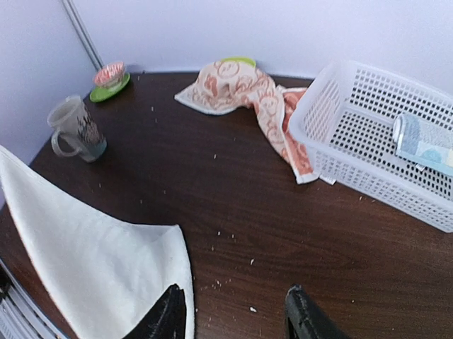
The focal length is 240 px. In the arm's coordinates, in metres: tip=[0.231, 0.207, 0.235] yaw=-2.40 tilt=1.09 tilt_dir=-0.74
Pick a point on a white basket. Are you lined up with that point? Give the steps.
White basket: pixel (318, 106)
Where the gripper would land if it went straight down: (263, 318)
Gap right in the image: about 0.122 m
Gap up in the image: about 0.291 m
Image right, in the arm's axes = (cos(yaw), sin(yaw)) = (cos(-2.40), sin(-2.40)) = (-0.737, -0.675)
Image up, in the arm's axes = (-sin(yaw), cos(yaw)) = (0.675, -0.737)
Move = gap right * image right + gap up * image up = 0.122 * (-0.737, -0.675) + 0.291 * (0.675, -0.737) = (0.107, -0.297) m
New position = tip + move = (0.231, 0.207) + (0.107, -0.297) = (0.338, -0.090) m
Distance to move = sqrt(0.107^2 + (-0.297)^2) = 0.316 m
Lined up (within 0.02 m)? 0.316 >= 0.02, so no
